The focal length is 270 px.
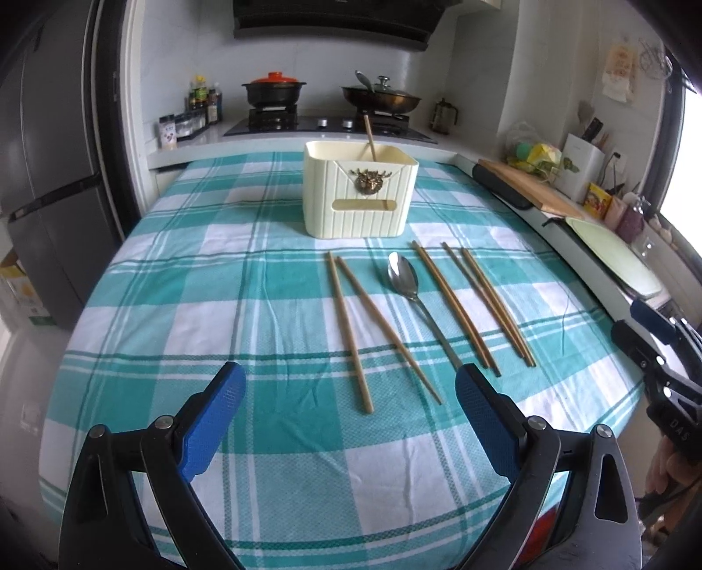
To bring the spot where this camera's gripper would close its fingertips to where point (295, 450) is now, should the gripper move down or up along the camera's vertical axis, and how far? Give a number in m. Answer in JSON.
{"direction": "down", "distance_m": 0.093}

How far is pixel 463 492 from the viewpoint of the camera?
16.1cm

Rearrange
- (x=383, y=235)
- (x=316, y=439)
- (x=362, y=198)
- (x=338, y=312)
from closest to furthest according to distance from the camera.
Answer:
(x=316, y=439) < (x=338, y=312) < (x=362, y=198) < (x=383, y=235)

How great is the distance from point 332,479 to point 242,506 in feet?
0.24

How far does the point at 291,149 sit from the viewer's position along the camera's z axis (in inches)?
28.03

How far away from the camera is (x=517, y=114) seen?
2.522 feet

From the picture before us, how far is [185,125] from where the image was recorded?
0.68 meters

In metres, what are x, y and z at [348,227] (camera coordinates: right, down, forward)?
(-0.001, -0.094, 0.400)

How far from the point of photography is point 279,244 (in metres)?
0.39

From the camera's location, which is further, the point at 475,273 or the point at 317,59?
the point at 317,59

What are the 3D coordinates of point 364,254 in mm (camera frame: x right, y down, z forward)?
(23, -51, 386)

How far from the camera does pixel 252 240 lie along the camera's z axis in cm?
39.0

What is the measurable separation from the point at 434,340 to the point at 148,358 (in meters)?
0.31

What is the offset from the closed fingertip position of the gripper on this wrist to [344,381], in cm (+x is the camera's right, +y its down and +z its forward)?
(-0.4, 4.9, 11.1)

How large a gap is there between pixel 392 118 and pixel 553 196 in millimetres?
673

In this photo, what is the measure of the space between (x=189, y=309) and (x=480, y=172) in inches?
31.66

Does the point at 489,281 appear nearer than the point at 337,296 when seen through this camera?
No

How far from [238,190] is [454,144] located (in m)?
0.86

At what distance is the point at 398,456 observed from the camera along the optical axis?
7.42 inches

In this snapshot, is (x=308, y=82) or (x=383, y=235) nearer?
(x=383, y=235)

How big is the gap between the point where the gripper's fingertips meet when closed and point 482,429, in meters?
0.07

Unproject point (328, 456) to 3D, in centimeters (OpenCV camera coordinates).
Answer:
(-1.6, 13.2, 18.5)

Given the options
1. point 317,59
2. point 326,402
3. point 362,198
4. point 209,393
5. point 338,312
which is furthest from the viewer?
point 317,59

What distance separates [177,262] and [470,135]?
1241mm

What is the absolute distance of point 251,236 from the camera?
1.297 feet

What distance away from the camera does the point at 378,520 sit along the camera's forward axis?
5.76 inches

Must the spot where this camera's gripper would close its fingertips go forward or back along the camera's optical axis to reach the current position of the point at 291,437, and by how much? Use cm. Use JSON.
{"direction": "forward", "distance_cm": 6.3}
